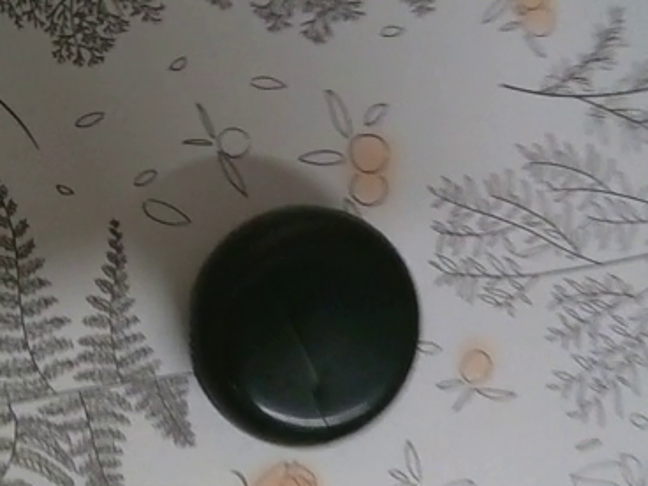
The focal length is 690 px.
1. Quick one: depth of the flat black round disc, in cm?
13 cm
2. The flat black round disc: how wide, in cm?
5 cm
